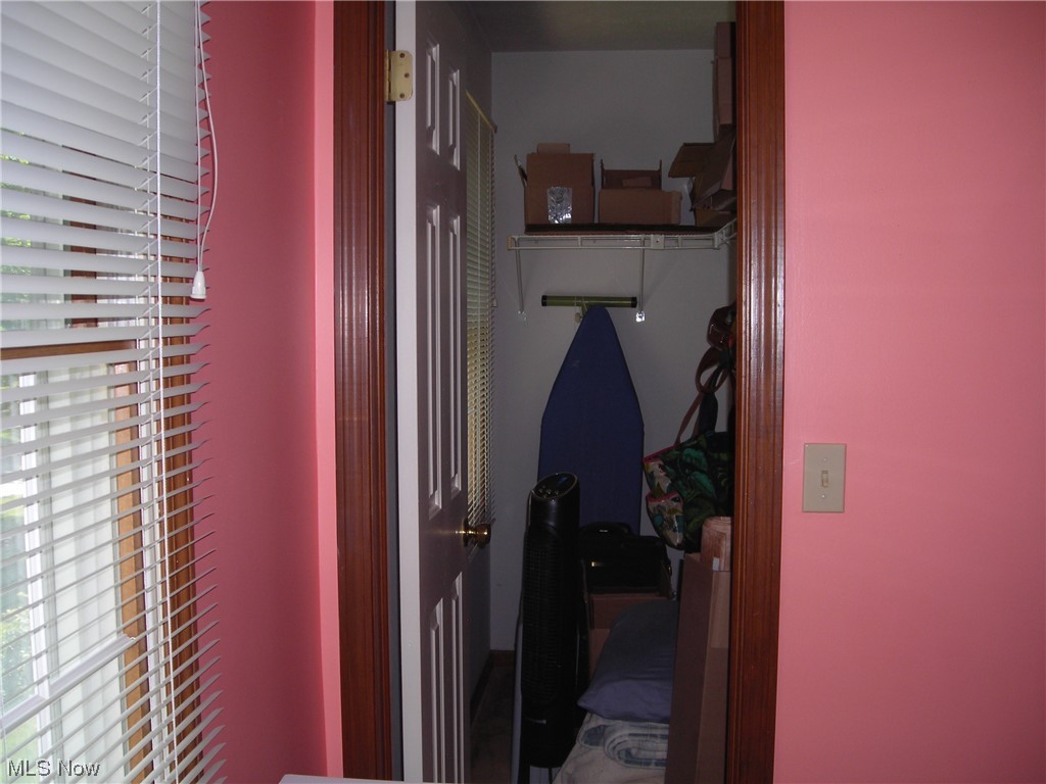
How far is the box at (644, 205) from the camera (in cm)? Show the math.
Opposite edges: (598, 207), (681, 207)
Real size ≈ 30.8 cm
Size in pixels = 681 − 598 = 83 px
Focal length ≈ 1150 px
Depth = focal length × real size ÷ size in pixels = 1150 × 30.8 ÷ 83 = 426.7 cm
